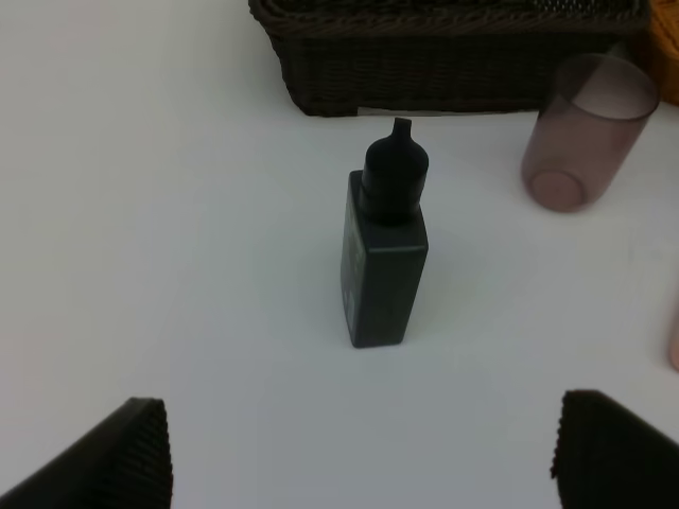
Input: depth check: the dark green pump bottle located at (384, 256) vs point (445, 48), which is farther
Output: point (445, 48)
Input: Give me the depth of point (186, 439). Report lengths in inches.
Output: 14.6 in
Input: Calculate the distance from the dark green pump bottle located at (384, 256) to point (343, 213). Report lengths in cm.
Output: 15.6 cm
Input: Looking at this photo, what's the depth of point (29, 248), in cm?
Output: 44.5 cm
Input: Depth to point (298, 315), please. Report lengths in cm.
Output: 42.5 cm
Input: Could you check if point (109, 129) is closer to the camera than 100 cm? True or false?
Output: true
